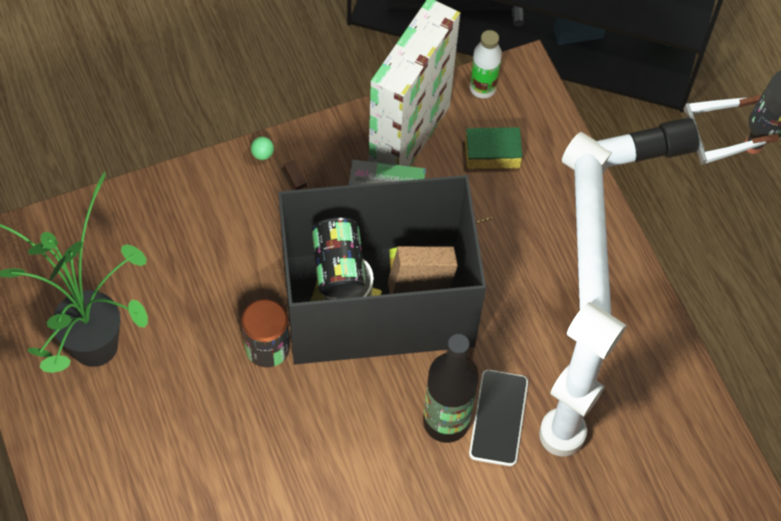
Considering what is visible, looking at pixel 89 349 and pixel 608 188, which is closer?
pixel 89 349

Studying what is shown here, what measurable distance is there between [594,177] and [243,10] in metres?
1.75

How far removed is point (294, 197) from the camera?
96.08 inches

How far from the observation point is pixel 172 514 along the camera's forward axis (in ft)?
7.91

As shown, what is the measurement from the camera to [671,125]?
239.3cm

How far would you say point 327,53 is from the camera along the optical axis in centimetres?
382.0

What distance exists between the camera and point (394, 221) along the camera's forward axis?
2.55 metres

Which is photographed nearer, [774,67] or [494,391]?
[494,391]

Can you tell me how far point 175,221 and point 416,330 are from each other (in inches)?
18.90

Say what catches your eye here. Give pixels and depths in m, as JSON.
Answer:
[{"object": "phone", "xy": [499, 418], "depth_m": 2.489}]

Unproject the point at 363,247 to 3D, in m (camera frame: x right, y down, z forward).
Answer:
(-0.046, -0.021, 2.619)

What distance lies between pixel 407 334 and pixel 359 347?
82 millimetres

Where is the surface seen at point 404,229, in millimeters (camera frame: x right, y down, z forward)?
(24, -51, 2579)

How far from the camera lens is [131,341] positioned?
8.343ft

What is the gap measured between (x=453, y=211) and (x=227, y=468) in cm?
55.3

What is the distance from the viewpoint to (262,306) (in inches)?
96.71

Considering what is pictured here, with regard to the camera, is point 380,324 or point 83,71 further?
point 83,71

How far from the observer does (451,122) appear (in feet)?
9.04
